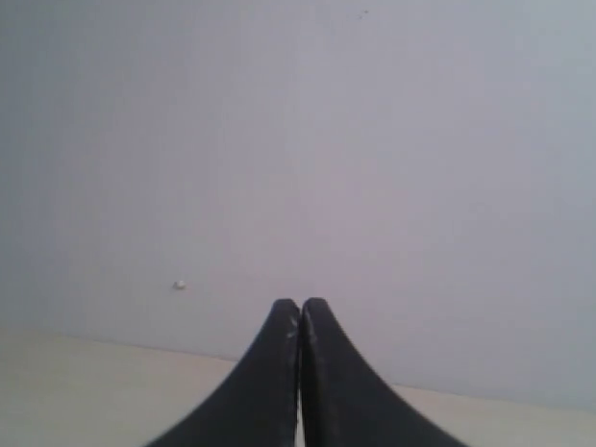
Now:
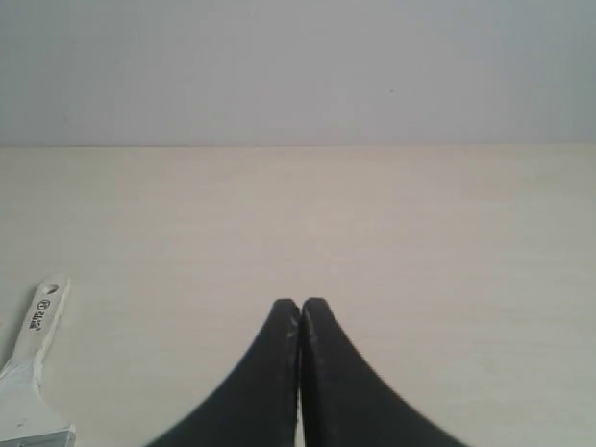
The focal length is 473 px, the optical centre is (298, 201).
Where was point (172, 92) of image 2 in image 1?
hidden
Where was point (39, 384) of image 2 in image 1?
out of view
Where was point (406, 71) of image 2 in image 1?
[563, 339]
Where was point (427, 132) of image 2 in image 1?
[588, 400]
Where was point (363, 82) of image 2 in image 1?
[516, 342]
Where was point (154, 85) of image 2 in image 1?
hidden
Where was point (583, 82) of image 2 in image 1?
out of view
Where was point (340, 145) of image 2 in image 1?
[490, 399]
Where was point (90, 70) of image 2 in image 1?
[264, 300]
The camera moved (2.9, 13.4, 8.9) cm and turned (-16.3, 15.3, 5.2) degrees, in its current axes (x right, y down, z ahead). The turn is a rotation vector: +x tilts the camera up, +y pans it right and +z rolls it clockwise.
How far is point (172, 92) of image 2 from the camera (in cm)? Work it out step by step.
In image 1: hidden, so can't triangulate
Depth by eye ≈ 65.6 cm
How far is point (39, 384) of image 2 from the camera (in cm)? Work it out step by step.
In image 1: out of view, so can't triangulate
Depth by eye ≈ 33.5 cm
